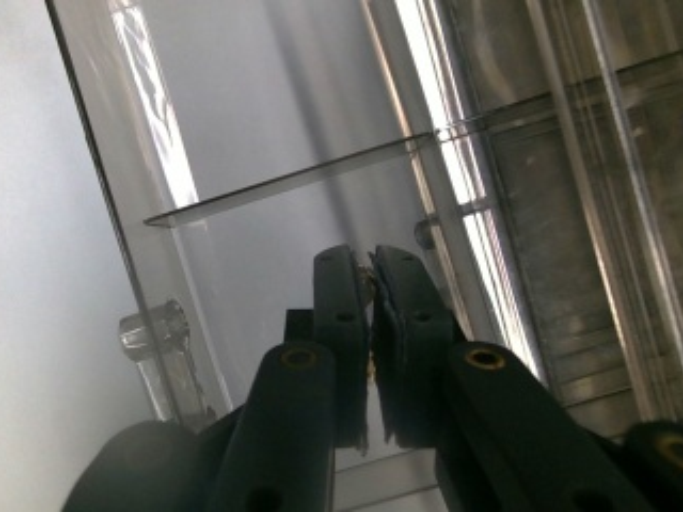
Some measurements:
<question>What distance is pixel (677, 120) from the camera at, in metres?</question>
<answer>Roughly 0.184 m</answer>
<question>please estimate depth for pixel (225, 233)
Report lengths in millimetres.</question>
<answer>Roughly 179 mm</answer>
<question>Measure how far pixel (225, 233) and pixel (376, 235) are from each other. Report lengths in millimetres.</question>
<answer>Roughly 59 mm</answer>
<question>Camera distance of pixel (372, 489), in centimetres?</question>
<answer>Roughly 18.4 cm</answer>
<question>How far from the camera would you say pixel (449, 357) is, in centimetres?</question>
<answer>Roughly 7.5 cm</answer>
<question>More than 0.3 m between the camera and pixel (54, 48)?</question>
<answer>No</answer>
